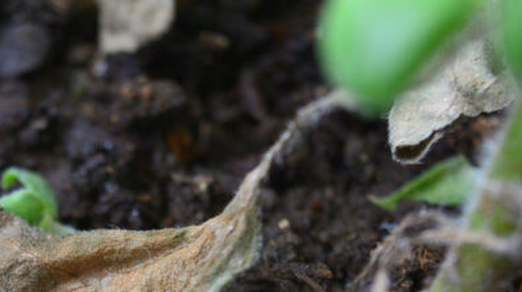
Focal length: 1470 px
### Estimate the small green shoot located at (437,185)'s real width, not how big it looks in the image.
0.4 cm.

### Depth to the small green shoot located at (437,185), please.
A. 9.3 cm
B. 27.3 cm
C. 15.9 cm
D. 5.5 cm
C

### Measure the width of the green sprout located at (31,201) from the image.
0.5 cm.

